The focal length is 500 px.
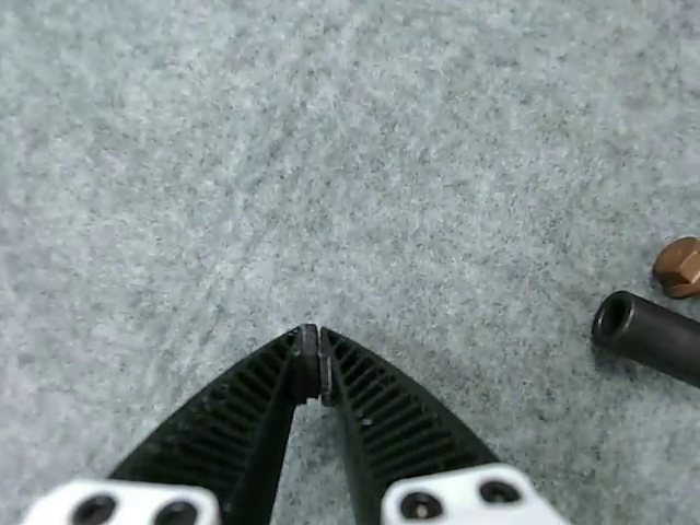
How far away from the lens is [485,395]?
146 millimetres

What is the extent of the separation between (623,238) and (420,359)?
74mm

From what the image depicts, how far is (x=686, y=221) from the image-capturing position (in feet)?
0.510

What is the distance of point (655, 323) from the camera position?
136mm

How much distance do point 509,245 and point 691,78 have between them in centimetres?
8.6

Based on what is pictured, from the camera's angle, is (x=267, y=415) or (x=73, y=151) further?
(x=73, y=151)

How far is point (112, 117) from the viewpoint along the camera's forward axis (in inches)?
6.33

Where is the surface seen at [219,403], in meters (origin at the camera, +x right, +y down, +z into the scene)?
(-0.023, 0.029, 0.099)

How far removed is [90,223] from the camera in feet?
0.504

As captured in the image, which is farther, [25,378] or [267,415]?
[25,378]

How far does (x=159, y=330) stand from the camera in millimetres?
147

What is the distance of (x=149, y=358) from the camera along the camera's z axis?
0.146m

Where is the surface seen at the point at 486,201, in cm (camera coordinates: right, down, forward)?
(4.7, -1.7, 15.6)

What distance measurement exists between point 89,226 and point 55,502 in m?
0.099

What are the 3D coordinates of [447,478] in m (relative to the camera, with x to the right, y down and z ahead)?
(0.017, 0.034, 0.076)

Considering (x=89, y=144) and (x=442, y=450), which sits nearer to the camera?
(x=442, y=450)

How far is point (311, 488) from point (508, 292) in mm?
81

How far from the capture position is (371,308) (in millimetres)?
150

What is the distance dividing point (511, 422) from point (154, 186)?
0.129 metres

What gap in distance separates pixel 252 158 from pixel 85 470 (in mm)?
103

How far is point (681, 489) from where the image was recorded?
0.464 ft
